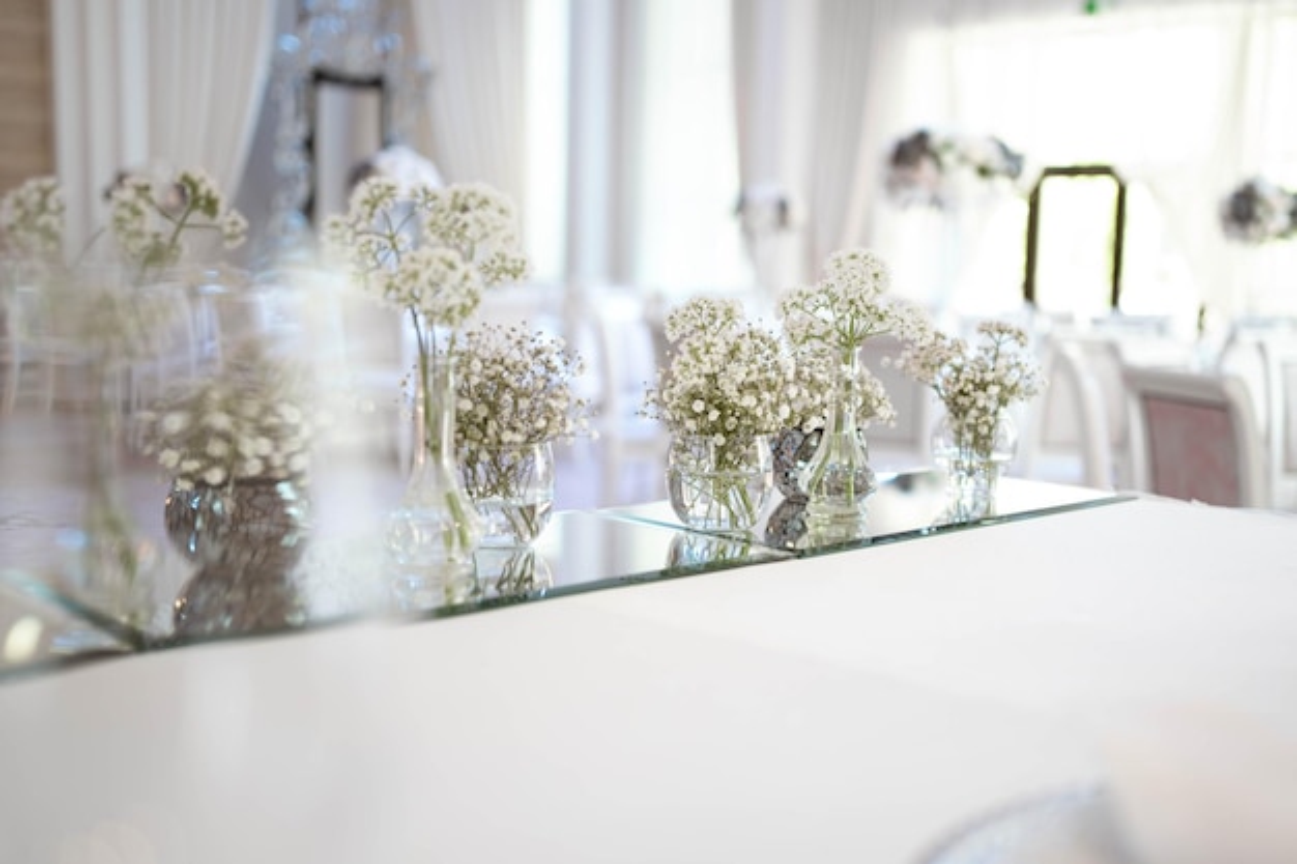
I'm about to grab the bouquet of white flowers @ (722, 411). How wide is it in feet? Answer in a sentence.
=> Width-wise, the bouquet of white flowers @ (722, 411) comes in at 0.4 ft.
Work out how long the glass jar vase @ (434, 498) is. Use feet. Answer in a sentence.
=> The physical length of the glass jar vase @ (434, 498) comes to roughly 0.5 ft.
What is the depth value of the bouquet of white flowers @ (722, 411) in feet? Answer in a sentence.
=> The camera is separated from the bouquet of white flowers @ (722, 411) by 5.3 ft.
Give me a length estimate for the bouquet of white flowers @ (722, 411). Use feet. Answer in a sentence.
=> End to end, the bouquet of white flowers @ (722, 411) spans about 0.6 ft.
